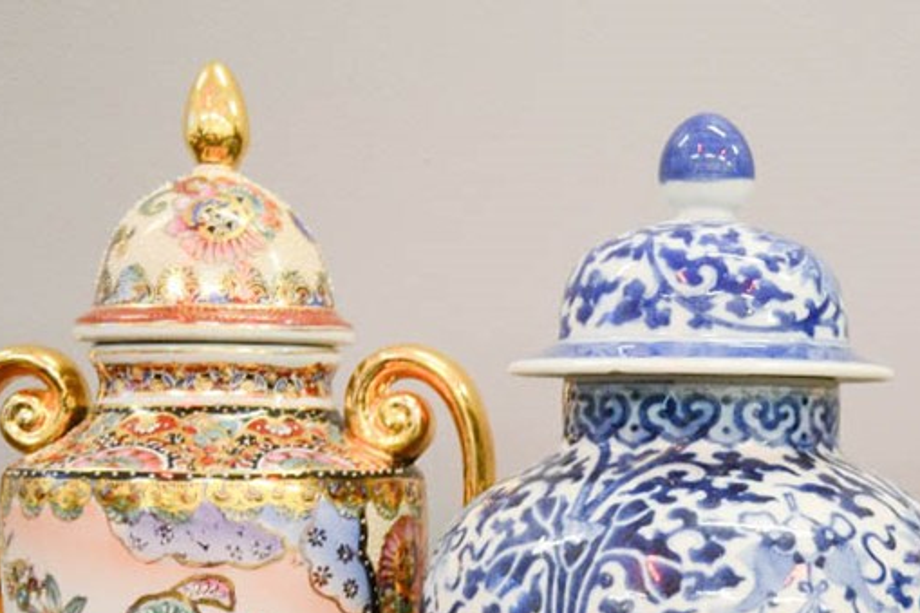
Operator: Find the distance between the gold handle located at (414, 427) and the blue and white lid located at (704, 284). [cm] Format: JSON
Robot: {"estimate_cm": 12.6}
